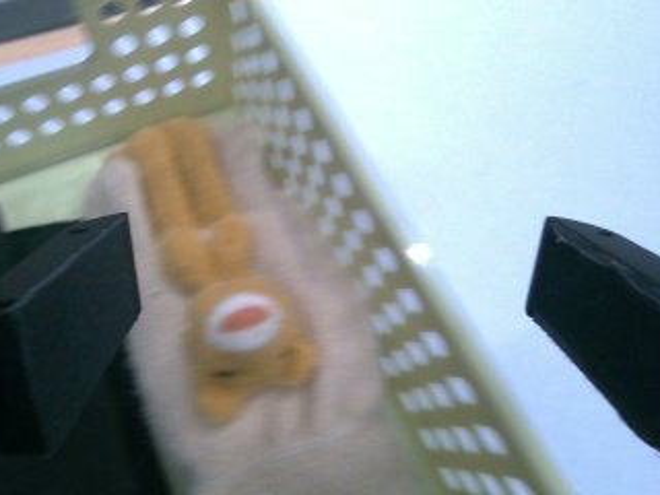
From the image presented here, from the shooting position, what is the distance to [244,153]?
0.728 ft

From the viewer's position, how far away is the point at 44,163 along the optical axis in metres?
0.213

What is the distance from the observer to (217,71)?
22.3cm

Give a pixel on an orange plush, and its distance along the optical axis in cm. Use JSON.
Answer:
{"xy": [223, 300], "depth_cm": 17.1}

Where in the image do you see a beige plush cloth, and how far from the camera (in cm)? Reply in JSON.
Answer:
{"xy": [281, 411], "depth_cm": 16.8}

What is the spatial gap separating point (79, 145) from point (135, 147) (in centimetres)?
3.9

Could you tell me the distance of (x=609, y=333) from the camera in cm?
7.8

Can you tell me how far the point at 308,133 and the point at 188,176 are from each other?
0.214 ft

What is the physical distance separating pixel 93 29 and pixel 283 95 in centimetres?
8.4

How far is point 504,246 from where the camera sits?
23.6 cm

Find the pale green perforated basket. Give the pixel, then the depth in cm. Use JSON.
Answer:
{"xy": [353, 225], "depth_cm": 16.7}

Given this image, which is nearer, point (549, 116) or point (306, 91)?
point (306, 91)

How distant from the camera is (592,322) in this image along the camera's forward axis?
0.082 m

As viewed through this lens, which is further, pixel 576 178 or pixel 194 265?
pixel 576 178

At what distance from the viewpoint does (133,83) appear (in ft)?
0.675

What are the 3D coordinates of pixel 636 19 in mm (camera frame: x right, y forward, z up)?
(210, 318, 157)

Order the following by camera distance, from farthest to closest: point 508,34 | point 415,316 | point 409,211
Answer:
point 508,34
point 409,211
point 415,316

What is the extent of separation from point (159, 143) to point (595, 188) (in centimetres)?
23.4

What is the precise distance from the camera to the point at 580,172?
26.1 centimetres

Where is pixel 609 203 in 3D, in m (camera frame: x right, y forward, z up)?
(0.155, 0.256, 0.025)
